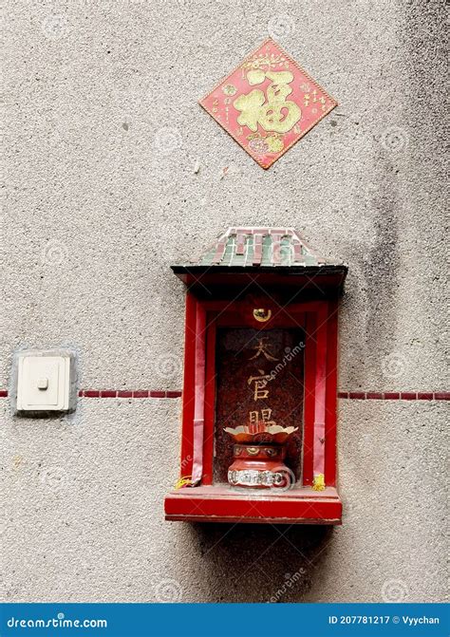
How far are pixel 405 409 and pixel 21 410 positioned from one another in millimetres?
1223

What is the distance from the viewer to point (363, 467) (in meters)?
2.40

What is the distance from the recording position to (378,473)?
2395 millimetres

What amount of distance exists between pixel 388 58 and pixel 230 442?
1.37 meters

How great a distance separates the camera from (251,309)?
238 cm

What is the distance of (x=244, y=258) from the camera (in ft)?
7.57

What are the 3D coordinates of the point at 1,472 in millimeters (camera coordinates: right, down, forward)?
(-717, 493, 2482)

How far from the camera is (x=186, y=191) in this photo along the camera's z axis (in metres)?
2.57

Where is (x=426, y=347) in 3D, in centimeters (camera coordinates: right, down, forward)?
(64, 9, 244)

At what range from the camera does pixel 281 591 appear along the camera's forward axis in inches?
93.9

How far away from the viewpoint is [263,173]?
8.39ft

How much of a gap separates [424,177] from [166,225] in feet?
2.81

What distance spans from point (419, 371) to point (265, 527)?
2.24 ft

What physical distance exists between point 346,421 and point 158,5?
1.54 m

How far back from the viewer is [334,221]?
8.27ft

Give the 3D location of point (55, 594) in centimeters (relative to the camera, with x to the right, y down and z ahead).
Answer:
(-53, 87, 244)

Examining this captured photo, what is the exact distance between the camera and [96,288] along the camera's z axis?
2.55 m

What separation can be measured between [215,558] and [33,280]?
3.53 ft
